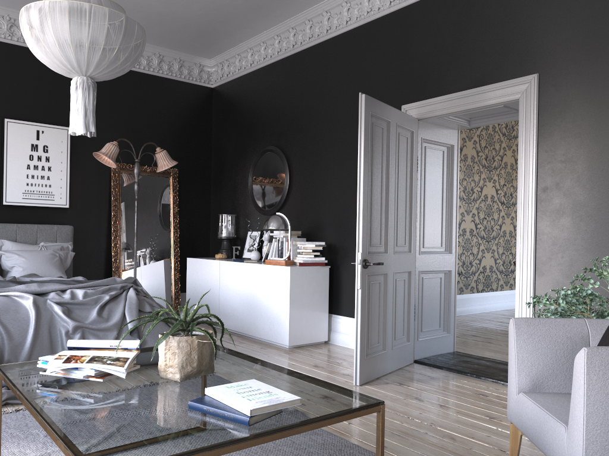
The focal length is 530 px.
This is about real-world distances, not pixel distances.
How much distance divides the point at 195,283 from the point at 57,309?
9.72 ft

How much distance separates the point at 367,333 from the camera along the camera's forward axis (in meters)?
4.40

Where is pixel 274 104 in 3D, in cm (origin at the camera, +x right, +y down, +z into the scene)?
(-40, -178, 697)

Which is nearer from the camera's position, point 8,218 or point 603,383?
point 603,383

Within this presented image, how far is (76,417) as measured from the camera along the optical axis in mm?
1790

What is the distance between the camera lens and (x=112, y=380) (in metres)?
2.24

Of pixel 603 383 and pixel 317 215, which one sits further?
pixel 317 215

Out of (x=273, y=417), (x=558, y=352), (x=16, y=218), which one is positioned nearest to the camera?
(x=273, y=417)

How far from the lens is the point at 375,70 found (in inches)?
219

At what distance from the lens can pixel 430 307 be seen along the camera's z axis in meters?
5.38

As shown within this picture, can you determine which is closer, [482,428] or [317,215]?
[482,428]

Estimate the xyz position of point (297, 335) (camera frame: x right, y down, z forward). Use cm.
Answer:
(-8, 104, 565)

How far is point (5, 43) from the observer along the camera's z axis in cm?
646

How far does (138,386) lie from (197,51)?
6.56 metres

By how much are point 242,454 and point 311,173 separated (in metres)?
4.02

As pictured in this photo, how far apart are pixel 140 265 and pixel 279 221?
2636 millimetres

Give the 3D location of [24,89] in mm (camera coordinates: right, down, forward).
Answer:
(-3503, -1870, 6601)

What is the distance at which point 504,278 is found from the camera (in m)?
9.34

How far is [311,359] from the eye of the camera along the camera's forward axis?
5.17 m

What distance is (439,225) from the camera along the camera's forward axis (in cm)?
546

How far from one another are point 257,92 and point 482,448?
5613 millimetres

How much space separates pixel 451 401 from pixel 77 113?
131 inches

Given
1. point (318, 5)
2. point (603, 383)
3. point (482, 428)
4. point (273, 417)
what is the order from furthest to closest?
point (318, 5) → point (482, 428) → point (603, 383) → point (273, 417)
